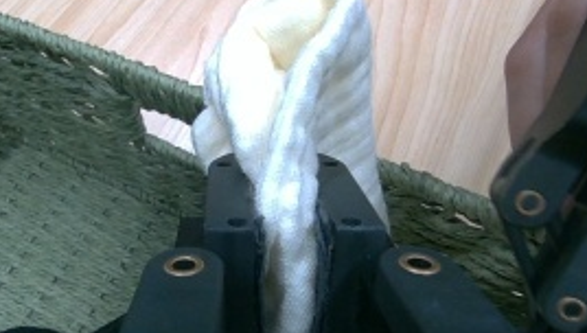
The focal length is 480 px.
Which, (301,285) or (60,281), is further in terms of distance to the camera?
(60,281)

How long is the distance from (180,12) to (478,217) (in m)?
0.275

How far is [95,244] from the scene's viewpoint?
0.244 m

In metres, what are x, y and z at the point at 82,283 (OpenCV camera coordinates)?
(-0.110, 0.061, 0.232)

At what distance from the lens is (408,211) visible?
5.81 inches

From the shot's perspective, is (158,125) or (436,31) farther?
(436,31)

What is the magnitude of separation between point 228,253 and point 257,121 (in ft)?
0.109

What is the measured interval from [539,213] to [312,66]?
0.184ft

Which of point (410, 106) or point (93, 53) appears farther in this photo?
point (410, 106)

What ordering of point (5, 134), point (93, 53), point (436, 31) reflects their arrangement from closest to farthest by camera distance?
point (93, 53) < point (5, 134) < point (436, 31)

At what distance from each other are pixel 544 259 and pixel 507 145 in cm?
20.3

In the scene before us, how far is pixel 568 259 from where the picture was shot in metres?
0.100

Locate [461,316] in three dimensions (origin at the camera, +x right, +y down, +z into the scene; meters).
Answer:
(0.022, 0.020, 0.065)

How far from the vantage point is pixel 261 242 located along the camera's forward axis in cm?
8.7

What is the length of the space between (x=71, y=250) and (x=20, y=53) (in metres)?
0.111

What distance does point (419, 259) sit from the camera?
0.078 meters

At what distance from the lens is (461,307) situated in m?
0.066

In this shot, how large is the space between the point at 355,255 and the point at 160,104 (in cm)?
10.2

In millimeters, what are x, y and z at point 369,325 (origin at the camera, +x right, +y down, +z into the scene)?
(13, 27, 82)

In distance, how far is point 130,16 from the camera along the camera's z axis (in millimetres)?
339

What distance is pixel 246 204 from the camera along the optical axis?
0.292ft

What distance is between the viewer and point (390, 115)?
30.3 cm

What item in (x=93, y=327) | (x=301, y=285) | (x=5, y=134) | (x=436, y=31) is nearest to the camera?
(x=301, y=285)
